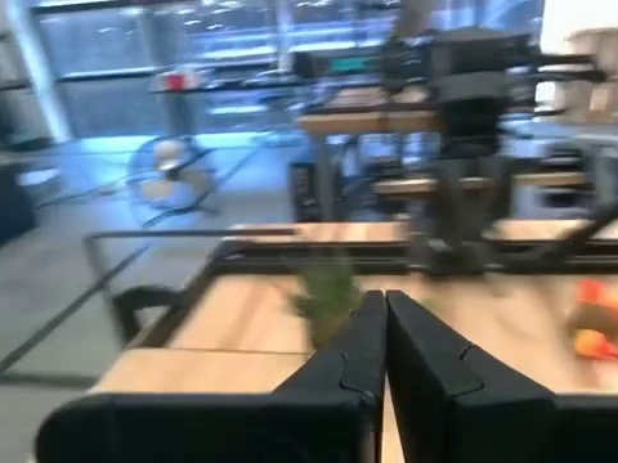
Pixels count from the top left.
[request] Find the distance between the point at (198, 156) and the camera. (in cm) No need to be exact.
[reply] 326 centimeters.
[request] Length of the straight line joining the point at (223, 211) and the point at (359, 145)? (in cm) No need to be exact.
[reply] 111 centimeters.
[request] Give me the range from the camera to the point at (282, 61). (in cm) No need to be exact.
[reply] 389 centimeters.
[request] How much distance separates the camera from the point at (189, 270)? (in cm) No need to be exact.
[reply] 241 centimeters.
